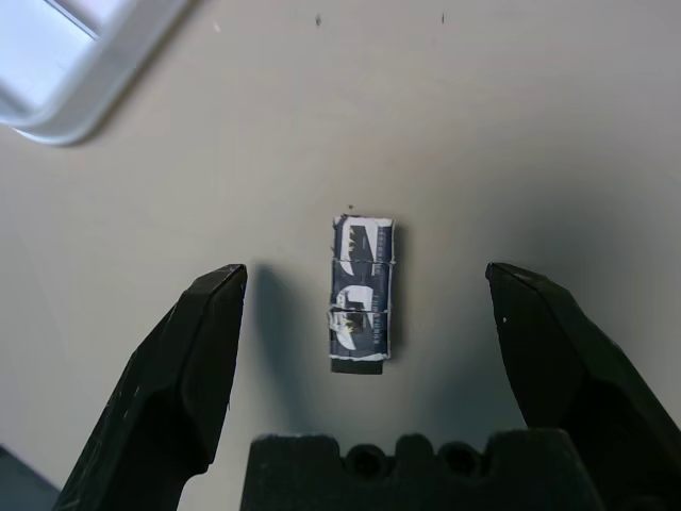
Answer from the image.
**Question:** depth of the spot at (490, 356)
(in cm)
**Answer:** roughly 11.8 centimeters

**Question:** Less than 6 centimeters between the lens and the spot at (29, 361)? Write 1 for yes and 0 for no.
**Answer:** 0

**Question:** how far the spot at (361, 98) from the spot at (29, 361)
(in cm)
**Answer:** roughly 13.3 centimeters

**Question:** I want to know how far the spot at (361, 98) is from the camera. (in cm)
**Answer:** roughly 12.3 centimeters

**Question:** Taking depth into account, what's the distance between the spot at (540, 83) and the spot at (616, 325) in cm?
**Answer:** roughly 7.1 centimeters

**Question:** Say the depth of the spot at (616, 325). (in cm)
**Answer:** roughly 11.4 centimeters

